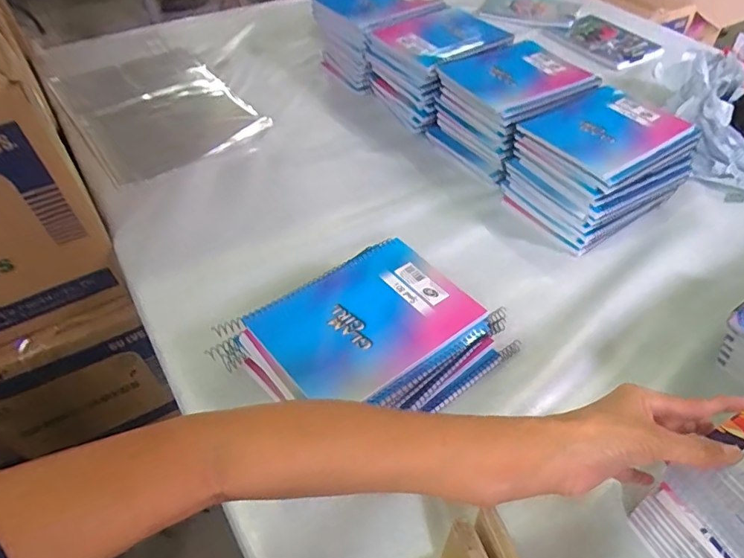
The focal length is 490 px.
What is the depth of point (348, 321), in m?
0.480
